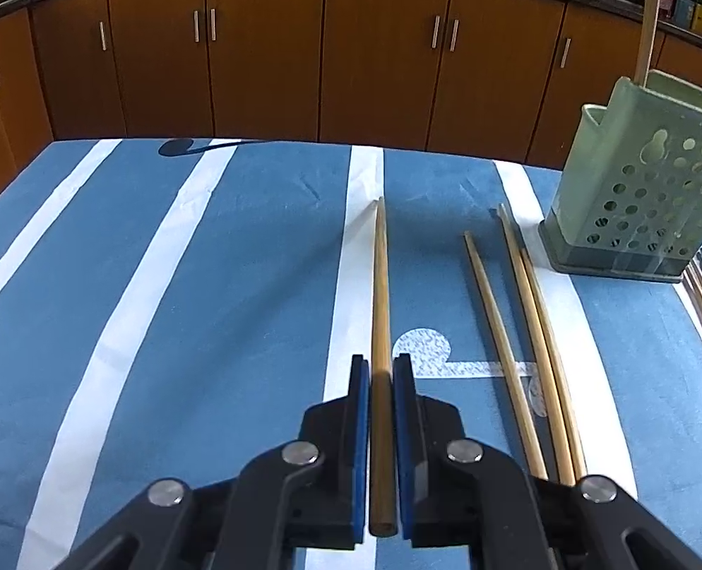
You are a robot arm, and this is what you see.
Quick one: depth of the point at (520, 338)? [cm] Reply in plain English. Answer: The point at (520, 338) lies at roughly 24.2cm from the camera.
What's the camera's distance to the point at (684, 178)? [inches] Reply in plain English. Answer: The camera sees the point at (684, 178) at a depth of 8.5in.
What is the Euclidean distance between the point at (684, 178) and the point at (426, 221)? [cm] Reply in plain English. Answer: The actual distance between the point at (684, 178) and the point at (426, 221) is close to 19.0cm.
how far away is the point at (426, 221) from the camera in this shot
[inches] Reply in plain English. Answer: From where the picture was taken, the point at (426, 221) is about 12.4in away.
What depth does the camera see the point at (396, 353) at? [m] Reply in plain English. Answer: The z-distance from the camera to the point at (396, 353) is 0.231m.
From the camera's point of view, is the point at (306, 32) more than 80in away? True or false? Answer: false
